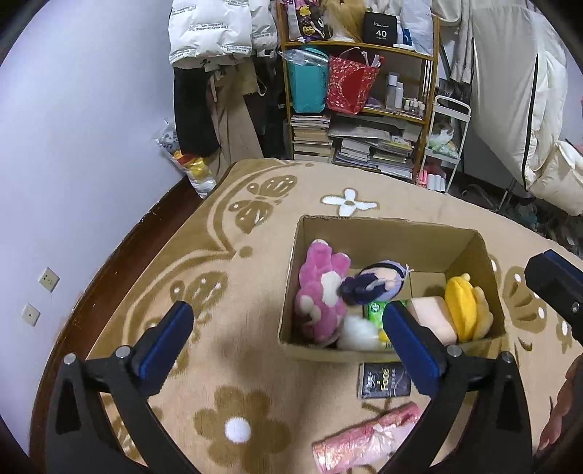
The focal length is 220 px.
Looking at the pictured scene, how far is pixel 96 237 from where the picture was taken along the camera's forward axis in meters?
0.767

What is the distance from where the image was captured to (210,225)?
43.7cm

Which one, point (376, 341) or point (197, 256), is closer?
point (376, 341)

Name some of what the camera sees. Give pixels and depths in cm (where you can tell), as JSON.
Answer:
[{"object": "pink shiny bag", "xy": [364, 438]}, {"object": "white plush", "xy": [357, 334], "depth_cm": 21.7}, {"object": "beige flowered blanket", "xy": [233, 291], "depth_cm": 32.0}, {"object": "pale wall", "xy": [91, 145]}, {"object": "yellow bear", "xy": [463, 306], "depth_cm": 17.4}, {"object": "wooden shelf", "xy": [395, 114], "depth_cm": 83.4}]

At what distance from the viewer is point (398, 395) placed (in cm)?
19.1

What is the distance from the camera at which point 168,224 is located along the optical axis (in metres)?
1.148

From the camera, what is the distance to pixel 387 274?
0.243 metres

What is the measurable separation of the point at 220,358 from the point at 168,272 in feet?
0.626

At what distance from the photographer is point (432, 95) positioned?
0.673 meters

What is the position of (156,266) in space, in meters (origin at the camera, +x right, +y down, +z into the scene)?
(-0.254, 0.055, 0.377)

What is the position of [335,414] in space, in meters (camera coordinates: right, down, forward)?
(0.056, 0.209, 0.202)

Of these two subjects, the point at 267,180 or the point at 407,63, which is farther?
the point at 407,63

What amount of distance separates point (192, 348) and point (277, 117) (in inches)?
43.47

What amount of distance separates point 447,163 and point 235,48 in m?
1.247

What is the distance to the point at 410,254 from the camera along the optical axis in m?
0.274

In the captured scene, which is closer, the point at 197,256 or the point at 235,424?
the point at 235,424

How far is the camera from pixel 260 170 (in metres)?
0.565

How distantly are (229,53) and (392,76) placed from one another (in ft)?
2.303
